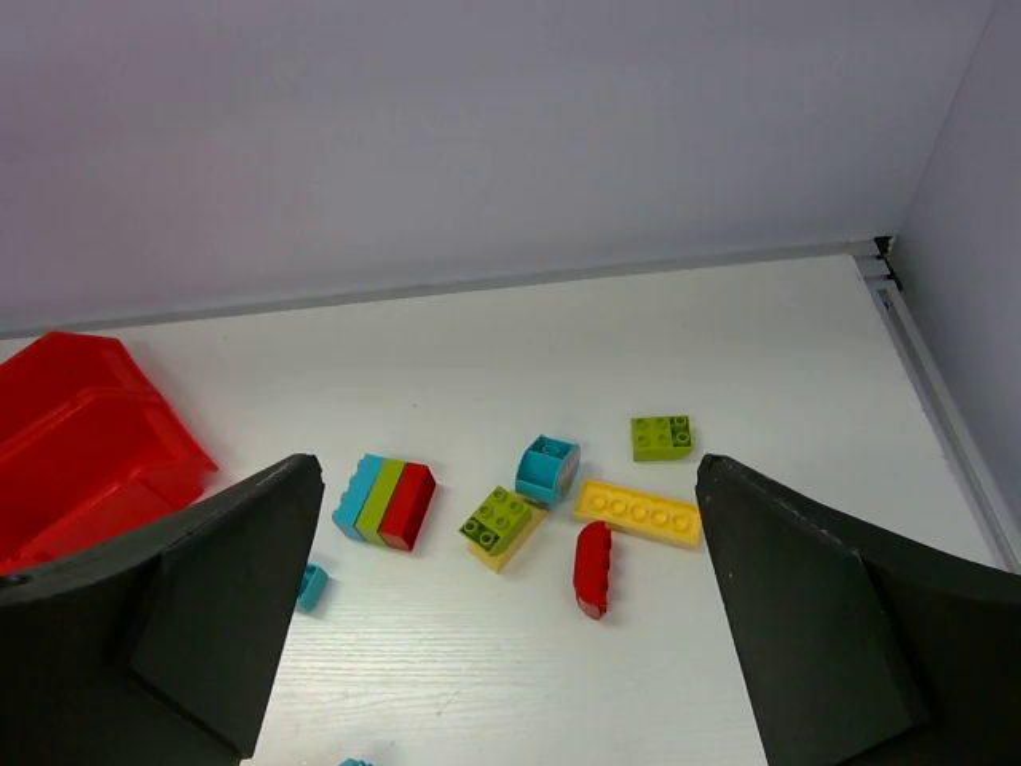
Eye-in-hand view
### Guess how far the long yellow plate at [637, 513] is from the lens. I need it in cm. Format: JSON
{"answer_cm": 47.9}

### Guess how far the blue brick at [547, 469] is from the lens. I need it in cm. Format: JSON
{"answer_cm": 47.4}

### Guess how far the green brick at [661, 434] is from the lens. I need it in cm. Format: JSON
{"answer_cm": 50.4}

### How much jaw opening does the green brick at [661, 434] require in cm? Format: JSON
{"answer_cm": 4.7}

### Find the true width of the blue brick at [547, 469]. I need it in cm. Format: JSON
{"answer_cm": 4.5}

